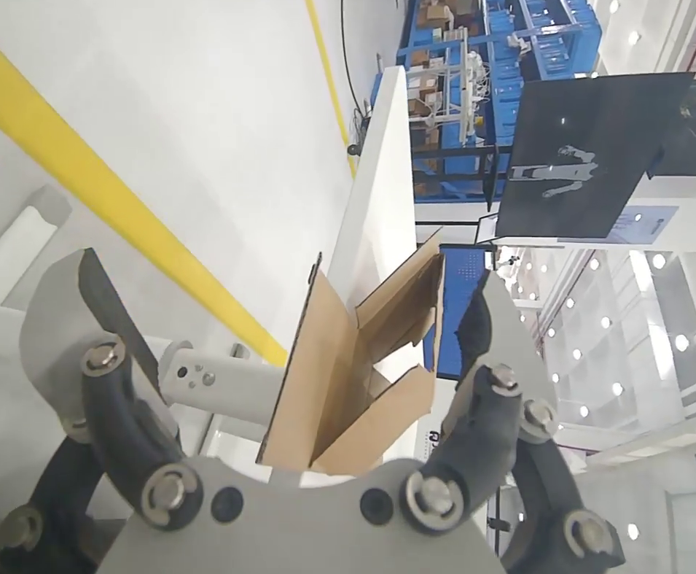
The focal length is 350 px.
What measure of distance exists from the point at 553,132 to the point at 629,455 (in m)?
5.604

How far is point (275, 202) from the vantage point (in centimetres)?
136.8

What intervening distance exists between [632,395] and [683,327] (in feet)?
4.354

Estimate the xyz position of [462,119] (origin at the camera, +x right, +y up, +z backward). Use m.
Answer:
(0.875, 1.269, -2.659)

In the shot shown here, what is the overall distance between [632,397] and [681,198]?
381.5 centimetres

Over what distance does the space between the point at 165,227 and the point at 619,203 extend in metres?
2.923

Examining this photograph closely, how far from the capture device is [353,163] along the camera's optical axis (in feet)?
8.171

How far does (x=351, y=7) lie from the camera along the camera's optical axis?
221.7 cm

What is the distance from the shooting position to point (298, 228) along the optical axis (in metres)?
1.602

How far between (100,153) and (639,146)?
2.727 meters

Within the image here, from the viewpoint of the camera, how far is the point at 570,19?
3421 mm

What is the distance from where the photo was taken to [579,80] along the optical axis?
73.48 inches

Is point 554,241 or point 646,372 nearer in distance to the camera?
point 554,241

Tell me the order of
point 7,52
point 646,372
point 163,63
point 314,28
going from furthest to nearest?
point 646,372, point 314,28, point 163,63, point 7,52

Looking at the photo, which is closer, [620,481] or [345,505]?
[345,505]

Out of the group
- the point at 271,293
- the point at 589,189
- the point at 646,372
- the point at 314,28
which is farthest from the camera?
the point at 646,372

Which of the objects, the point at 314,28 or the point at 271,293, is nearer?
the point at 271,293

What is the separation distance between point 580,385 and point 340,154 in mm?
6458

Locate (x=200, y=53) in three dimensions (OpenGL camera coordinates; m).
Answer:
(-0.401, 0.643, -0.862)

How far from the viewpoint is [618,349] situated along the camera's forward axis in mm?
5740

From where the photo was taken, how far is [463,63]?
2620 millimetres

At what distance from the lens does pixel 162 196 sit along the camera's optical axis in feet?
2.575

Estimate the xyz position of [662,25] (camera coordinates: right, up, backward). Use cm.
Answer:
(378.0, 308.5, -397.8)
